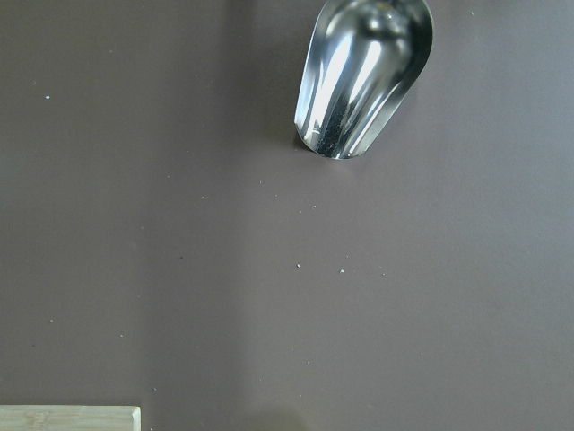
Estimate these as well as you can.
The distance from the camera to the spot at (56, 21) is fifteen inches.
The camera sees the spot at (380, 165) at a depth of fifteen inches.
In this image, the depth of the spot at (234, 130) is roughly fifteen inches.
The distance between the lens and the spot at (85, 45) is fifteen inches.
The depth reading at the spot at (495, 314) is fifteen inches.
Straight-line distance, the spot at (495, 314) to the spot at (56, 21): nineteen inches.
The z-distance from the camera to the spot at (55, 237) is fifteen inches.
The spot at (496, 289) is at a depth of fifteen inches.
